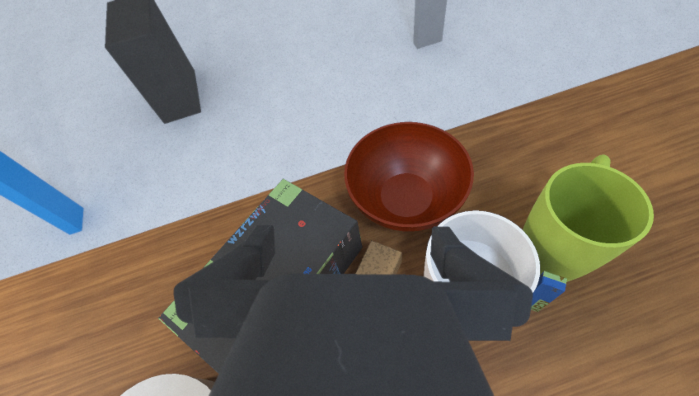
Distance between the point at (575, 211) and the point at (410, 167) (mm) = 167
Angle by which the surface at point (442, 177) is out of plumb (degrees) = 49
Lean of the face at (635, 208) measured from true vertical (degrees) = 0
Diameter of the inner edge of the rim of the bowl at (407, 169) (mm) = 121
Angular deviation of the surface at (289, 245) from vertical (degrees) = 90
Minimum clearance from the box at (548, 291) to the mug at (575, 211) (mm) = 16
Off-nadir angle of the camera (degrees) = 32
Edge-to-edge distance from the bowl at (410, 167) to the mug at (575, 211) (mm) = 54
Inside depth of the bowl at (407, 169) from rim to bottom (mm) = 46
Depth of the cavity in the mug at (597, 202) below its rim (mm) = 94
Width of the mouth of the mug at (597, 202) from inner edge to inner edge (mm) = 67
